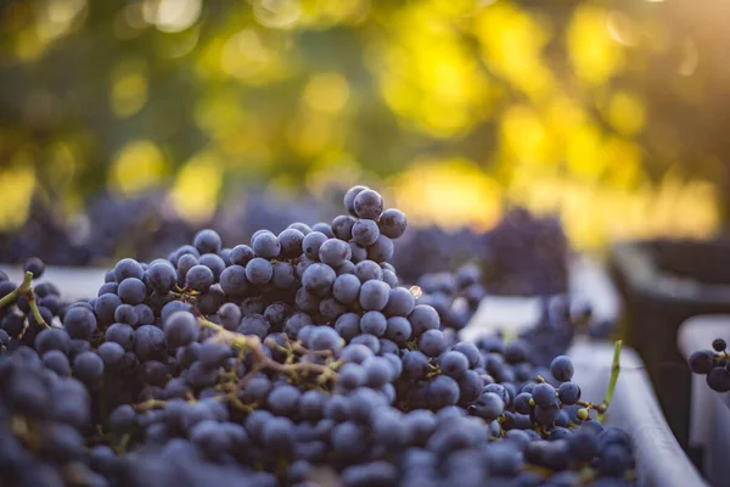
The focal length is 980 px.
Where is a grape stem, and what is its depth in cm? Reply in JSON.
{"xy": [260, 356], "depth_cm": 41.6}
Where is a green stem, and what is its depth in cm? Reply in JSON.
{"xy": [612, 380], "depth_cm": 46.9}
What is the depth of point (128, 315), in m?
0.443
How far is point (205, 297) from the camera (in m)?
0.457
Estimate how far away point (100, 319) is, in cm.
44.9
